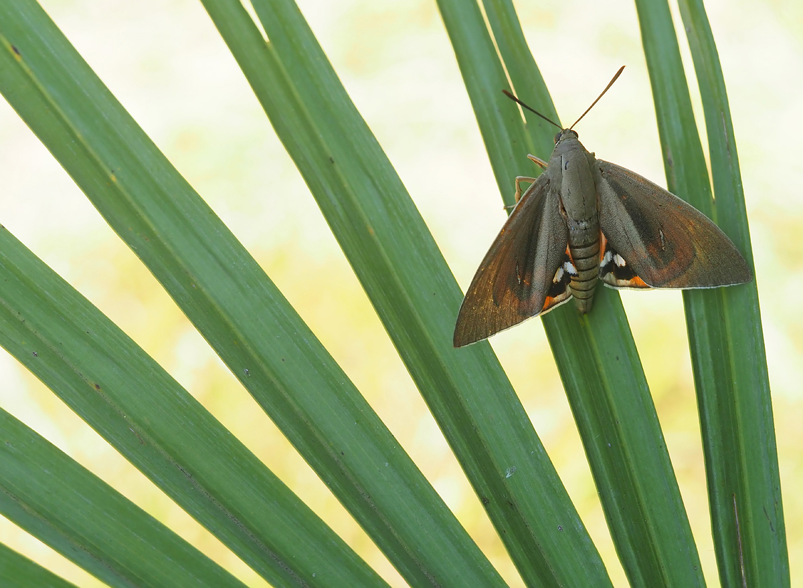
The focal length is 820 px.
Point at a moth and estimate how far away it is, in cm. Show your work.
Location: (591, 241)
Opposite edges: (480, 265), (706, 217)
Size in pixels = √((706 − 480)² + (265 − 217)²) = 231 px
Real size ≈ 4.7 cm
Distance = focal length × real size ÷ size in pixels = 820 × 4.7 ÷ 231 = 16.7 cm
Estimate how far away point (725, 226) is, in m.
0.164
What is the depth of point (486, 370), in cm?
15.1
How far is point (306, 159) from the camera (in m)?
0.154
